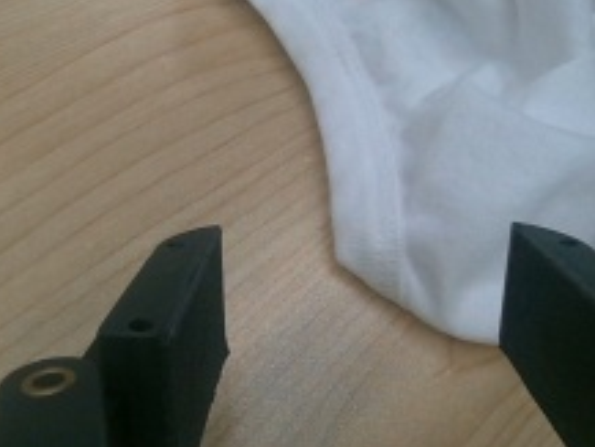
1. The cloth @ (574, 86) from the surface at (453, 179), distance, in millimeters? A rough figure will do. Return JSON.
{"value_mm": 72}
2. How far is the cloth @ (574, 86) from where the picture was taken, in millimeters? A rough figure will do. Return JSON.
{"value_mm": 166}
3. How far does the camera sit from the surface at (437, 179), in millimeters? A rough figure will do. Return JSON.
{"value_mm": 123}
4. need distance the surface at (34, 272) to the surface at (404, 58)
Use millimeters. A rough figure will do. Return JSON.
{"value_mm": 109}
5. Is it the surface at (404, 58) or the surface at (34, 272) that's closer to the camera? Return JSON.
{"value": "surface at (34, 272)"}
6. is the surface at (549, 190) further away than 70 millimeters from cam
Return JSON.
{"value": true}
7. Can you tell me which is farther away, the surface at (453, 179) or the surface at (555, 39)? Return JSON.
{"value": "surface at (555, 39)"}
